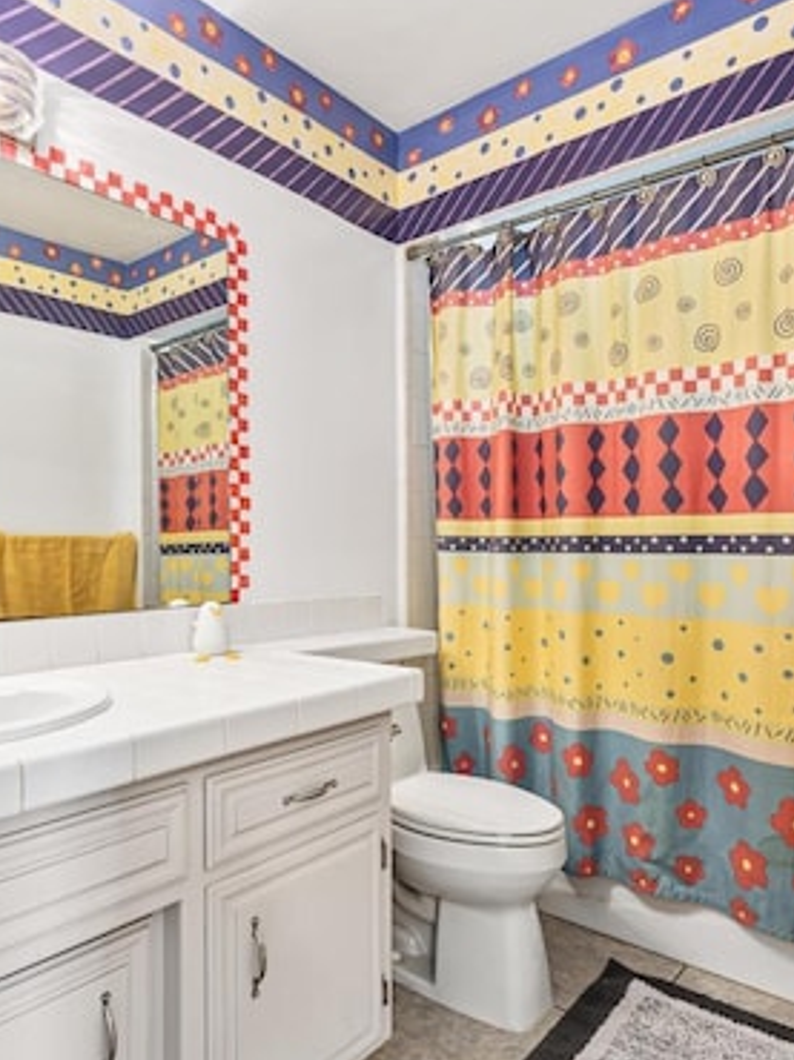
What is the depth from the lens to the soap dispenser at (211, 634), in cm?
167.9
